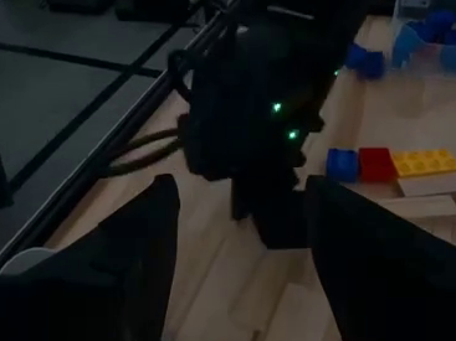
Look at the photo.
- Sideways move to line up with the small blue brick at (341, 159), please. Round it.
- 13 cm to the right.
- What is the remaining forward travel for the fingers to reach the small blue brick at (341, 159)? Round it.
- Approx. 31 cm.
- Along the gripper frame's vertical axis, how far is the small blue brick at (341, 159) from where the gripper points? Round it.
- 13 cm down.
